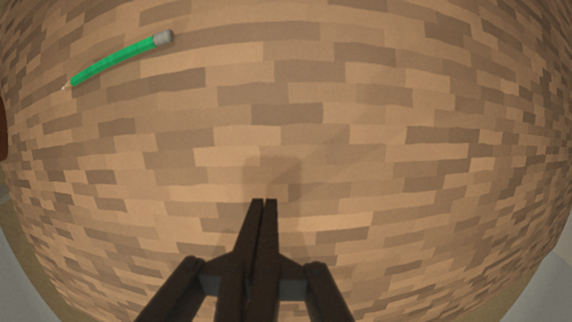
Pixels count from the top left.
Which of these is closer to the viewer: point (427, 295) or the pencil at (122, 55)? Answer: pencil at (122, 55)
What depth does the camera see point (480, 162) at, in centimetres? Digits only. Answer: 11.9
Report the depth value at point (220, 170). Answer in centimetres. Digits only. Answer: 11.6
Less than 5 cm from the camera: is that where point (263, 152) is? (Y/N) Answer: N
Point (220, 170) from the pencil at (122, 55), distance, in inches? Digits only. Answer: 3.6
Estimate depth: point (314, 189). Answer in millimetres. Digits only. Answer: 120
